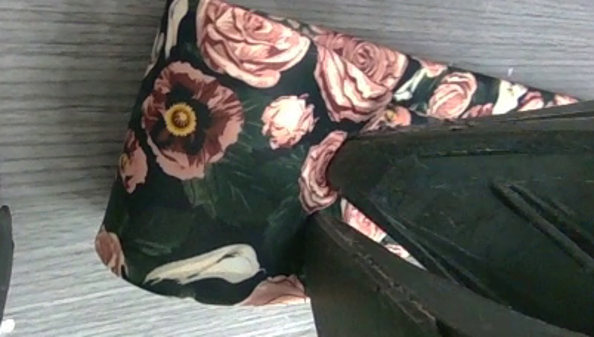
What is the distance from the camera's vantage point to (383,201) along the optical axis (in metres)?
0.15

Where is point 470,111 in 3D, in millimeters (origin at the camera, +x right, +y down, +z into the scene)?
(57, -20, 233)

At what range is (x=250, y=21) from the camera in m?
0.13

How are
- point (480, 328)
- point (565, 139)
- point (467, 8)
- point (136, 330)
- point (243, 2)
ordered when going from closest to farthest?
1. point (480, 328)
2. point (565, 139)
3. point (243, 2)
4. point (136, 330)
5. point (467, 8)

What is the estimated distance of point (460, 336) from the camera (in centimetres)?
7.9

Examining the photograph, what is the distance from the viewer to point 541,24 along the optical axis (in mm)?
252

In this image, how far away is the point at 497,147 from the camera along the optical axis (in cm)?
13.6

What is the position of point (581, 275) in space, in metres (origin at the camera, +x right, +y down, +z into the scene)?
(0.053, 0.020, 0.136)

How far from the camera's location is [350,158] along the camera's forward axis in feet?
0.49

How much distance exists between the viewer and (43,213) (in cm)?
15.2

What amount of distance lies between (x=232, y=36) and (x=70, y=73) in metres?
0.04

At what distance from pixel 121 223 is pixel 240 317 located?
90mm

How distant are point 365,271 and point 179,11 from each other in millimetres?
67

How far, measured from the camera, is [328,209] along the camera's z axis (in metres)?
0.15

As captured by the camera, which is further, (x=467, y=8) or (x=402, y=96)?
(x=467, y=8)

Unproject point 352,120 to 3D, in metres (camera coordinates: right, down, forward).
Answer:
(0.012, -0.011, 0.155)

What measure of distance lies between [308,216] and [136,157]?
0.133 feet

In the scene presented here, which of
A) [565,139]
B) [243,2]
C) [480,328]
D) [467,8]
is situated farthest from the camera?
[467,8]

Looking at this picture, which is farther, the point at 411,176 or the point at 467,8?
the point at 467,8

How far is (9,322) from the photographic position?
15.8 cm

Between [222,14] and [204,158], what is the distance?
0.099 feet

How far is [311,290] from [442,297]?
53mm

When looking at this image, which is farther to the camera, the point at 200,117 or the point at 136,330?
the point at 136,330
